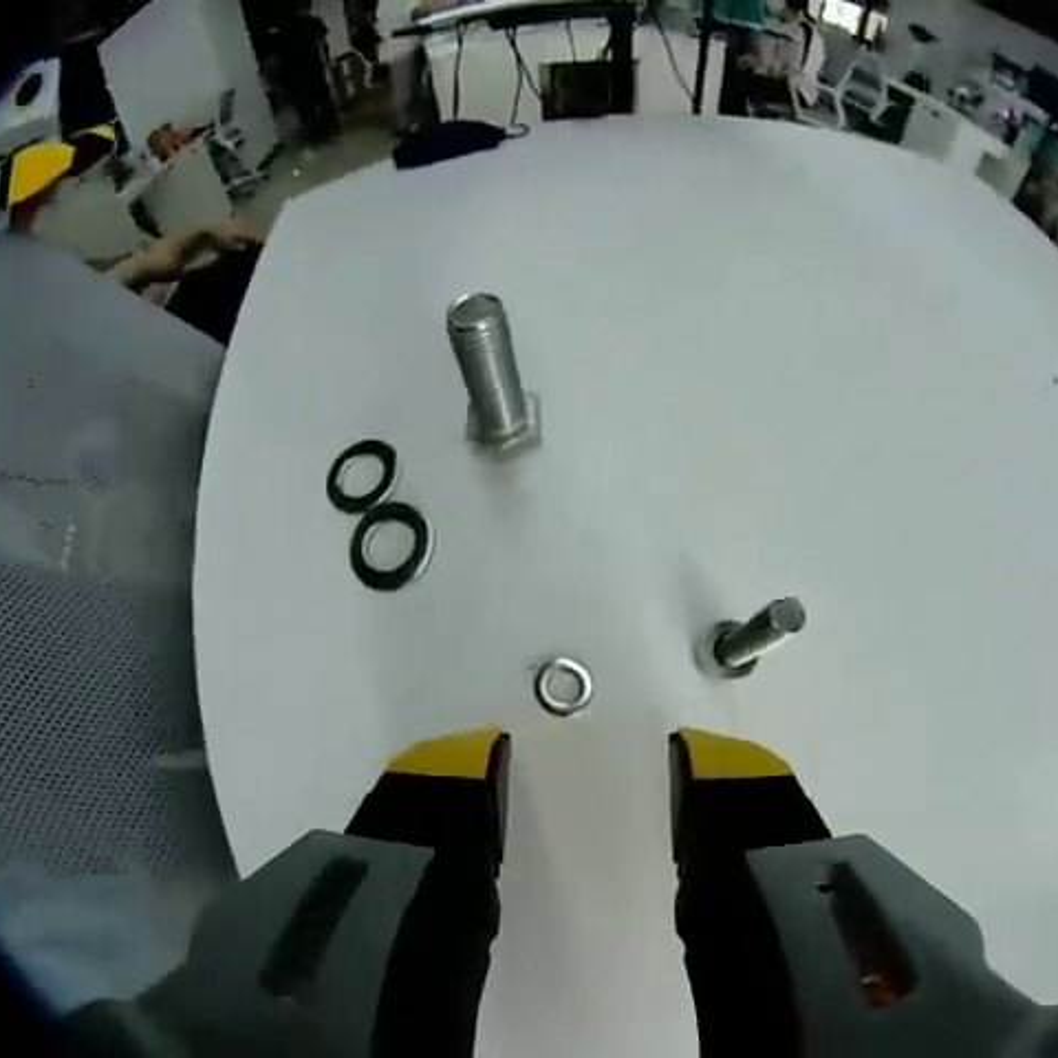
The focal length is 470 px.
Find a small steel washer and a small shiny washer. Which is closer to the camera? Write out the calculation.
Small steel washer: pixel (369, 450), depth ≈ 19.0 cm
Small shiny washer: pixel (560, 671), depth ≈ 14.9 cm
Compare the depths: 14.9 < 19.0
Closer: small shiny washer
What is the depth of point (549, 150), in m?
0.332
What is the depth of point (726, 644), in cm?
13.5
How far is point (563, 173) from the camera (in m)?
0.305
